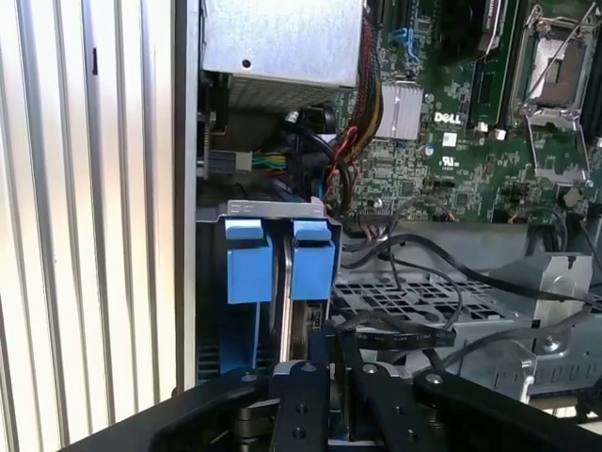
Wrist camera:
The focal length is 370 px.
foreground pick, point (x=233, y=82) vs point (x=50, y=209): point (x=233, y=82)
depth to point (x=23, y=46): 10.2 inches
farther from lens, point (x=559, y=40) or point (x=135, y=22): point (x=559, y=40)
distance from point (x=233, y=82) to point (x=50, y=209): 8.5 inches
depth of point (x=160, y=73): 11.3 inches
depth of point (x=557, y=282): 11.4 inches
